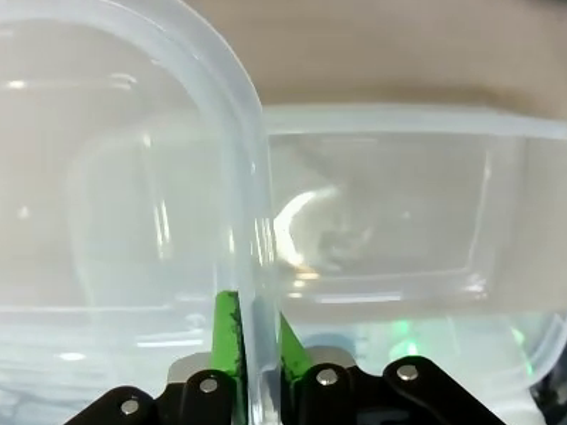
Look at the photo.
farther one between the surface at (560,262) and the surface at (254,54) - The surface at (560,262).
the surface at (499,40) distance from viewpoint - 32.8 centimeters.
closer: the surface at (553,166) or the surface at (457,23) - The surface at (457,23).
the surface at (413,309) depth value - 43.1 centimeters.
